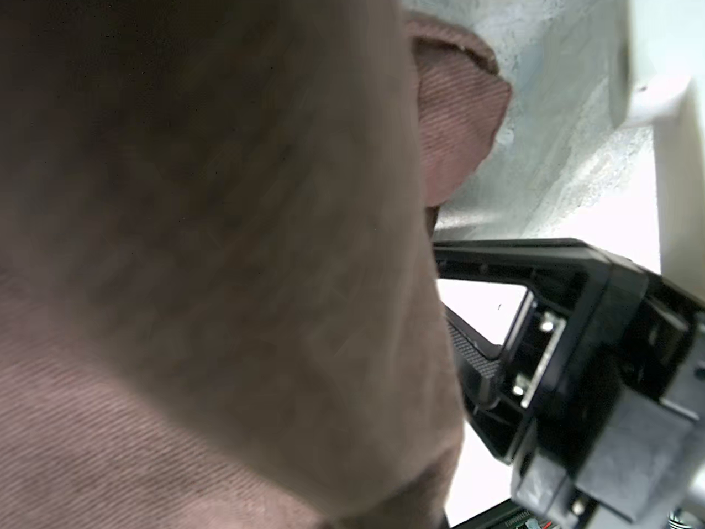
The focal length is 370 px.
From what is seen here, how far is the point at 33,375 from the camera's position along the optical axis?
0.078 metres

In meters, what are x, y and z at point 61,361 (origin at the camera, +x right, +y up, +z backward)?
(-0.056, -0.018, -0.079)

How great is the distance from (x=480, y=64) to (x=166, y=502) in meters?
0.128

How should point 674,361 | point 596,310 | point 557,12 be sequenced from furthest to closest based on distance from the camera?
point 557,12 → point 596,310 → point 674,361

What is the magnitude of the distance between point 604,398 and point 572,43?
0.134 metres

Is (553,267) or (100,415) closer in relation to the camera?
(100,415)

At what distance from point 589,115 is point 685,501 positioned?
0.149m

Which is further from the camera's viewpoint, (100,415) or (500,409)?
(500,409)

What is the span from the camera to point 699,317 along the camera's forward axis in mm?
71

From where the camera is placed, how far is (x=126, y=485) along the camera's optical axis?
3.19 inches

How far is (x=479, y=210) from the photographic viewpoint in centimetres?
16.9

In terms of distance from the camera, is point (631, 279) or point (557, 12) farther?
point (557, 12)

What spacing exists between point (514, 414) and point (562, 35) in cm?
13.8

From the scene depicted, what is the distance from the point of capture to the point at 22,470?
0.258 feet

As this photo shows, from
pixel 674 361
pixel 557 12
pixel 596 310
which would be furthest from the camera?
pixel 557 12

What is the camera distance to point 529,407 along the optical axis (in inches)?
4.01

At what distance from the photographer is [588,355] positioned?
0.312ft

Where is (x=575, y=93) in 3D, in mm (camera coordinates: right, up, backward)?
(100, 72, -157)

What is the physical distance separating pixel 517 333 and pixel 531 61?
0.104m

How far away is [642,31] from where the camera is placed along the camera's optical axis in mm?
91

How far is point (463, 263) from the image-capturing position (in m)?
0.123

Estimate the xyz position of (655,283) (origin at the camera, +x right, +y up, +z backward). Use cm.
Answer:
(8.9, -0.5, -9.9)

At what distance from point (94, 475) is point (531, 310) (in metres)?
0.112
